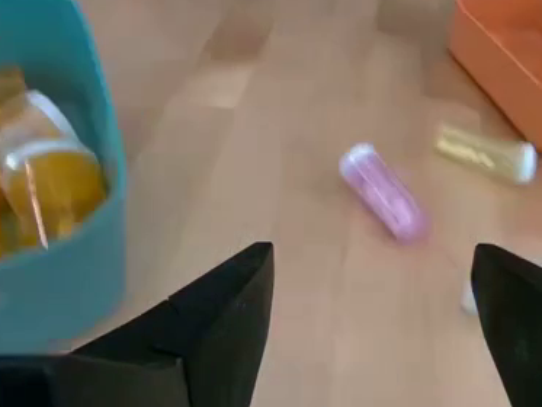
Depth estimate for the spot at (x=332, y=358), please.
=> Around 23.4 cm.
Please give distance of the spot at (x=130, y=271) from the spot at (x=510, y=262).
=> Around 21.6 cm.
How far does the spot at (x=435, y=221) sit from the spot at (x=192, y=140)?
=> Around 17.4 cm.
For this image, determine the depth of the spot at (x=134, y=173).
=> Around 31.3 cm.
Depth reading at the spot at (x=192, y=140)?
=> Around 33.6 cm.
